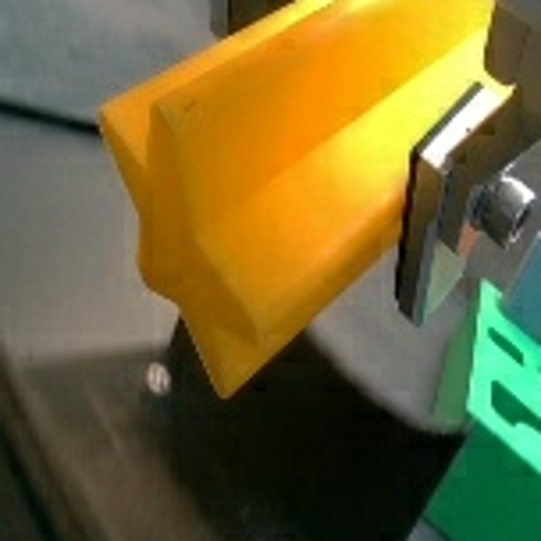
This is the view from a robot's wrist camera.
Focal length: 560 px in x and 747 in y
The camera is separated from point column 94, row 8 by 39.4 centimeters.
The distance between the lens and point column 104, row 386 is 21.1 centimeters.
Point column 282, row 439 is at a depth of 21.2 centimeters.
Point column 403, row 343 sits 41.2 centimeters from the camera.
